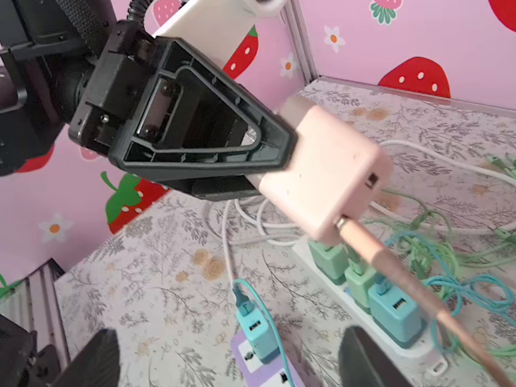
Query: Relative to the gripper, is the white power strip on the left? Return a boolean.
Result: False
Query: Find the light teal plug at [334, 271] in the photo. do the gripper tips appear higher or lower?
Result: Lower
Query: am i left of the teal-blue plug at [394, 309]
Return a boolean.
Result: True
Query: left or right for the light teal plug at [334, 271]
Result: right
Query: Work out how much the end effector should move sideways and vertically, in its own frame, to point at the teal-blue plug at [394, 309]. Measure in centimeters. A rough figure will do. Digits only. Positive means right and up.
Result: (15, -18)
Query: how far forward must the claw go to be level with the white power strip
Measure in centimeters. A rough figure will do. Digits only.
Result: 16
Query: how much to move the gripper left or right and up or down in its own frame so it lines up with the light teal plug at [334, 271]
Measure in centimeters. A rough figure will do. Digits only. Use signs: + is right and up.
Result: (11, -21)
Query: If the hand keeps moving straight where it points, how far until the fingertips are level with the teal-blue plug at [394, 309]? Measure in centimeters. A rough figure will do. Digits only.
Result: 17
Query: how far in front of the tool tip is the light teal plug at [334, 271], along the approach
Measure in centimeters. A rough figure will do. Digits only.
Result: 24
